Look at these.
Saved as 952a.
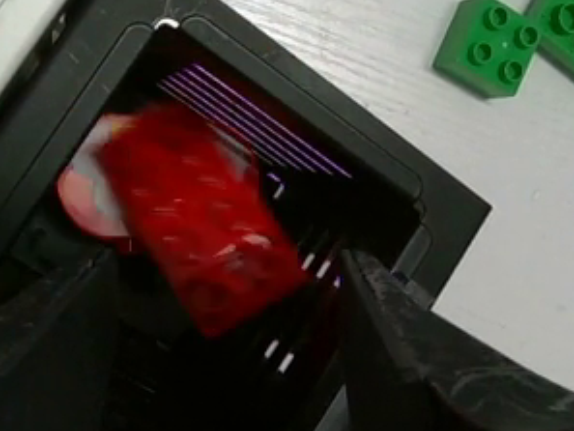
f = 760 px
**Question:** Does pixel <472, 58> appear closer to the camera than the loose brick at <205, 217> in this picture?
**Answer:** Nope

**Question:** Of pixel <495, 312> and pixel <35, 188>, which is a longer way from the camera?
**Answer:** I'd go with pixel <495, 312>.

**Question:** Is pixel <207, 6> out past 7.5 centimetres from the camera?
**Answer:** Yep

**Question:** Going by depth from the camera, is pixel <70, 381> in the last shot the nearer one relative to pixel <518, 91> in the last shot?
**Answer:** Yep

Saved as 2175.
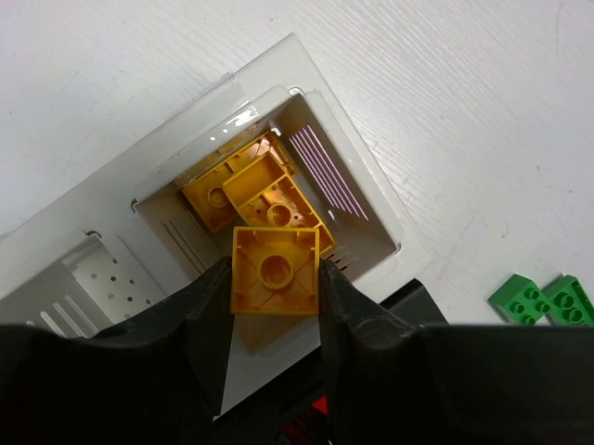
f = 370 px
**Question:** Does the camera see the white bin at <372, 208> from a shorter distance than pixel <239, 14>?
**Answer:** Yep

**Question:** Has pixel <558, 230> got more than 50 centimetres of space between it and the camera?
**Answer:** Nope

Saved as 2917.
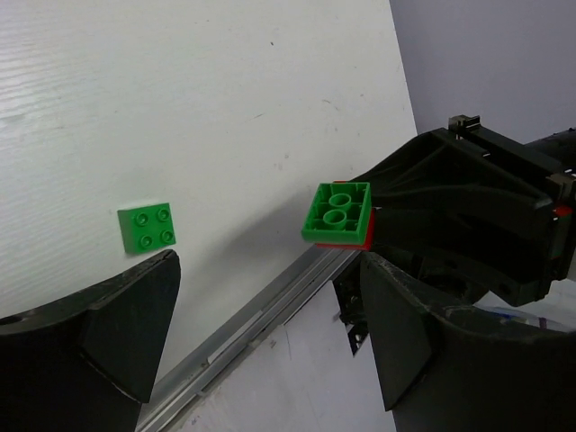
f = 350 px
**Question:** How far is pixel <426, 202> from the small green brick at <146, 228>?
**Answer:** They're about 18.6 centimetres apart.

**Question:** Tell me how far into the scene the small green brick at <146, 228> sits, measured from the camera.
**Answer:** I'd say 24.9 centimetres.

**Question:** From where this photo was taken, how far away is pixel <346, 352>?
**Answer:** Estimated at 45.8 centimetres.

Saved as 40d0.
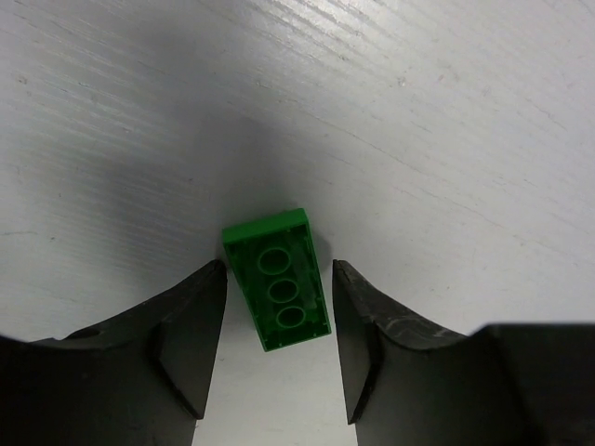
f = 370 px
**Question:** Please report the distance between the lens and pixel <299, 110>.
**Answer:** Depth: 12.0 centimetres.

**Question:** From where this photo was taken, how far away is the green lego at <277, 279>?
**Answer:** Around 14.6 centimetres.

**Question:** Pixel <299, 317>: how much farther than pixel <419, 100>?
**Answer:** Approximately 3.5 centimetres.

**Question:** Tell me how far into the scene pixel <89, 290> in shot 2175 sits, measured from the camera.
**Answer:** Looks like 23.8 centimetres.

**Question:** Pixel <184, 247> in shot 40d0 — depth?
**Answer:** The depth is 14.1 centimetres.

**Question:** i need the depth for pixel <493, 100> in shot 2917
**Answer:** The camera is 56.5 centimetres from pixel <493, 100> in shot 2917.

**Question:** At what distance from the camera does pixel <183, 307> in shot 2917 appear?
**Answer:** Pixel <183, 307> in shot 2917 sits about 29.2 centimetres away.

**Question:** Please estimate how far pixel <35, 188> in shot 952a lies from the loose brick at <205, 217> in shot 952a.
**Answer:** 6.4 centimetres

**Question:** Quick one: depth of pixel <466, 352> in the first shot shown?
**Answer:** Around 9.4 centimetres.

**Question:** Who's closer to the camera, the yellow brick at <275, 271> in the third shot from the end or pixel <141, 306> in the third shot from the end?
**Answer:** It's the yellow brick at <275, 271> in the third shot from the end.

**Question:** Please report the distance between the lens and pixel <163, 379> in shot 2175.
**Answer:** I'd say 6.4 centimetres.

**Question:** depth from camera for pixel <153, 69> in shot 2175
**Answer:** Close to 24.6 centimetres.

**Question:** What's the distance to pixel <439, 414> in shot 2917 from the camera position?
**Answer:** The depth is 7.5 centimetres.

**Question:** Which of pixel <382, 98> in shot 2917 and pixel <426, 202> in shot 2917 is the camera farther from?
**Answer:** Farther: pixel <382, 98> in shot 2917

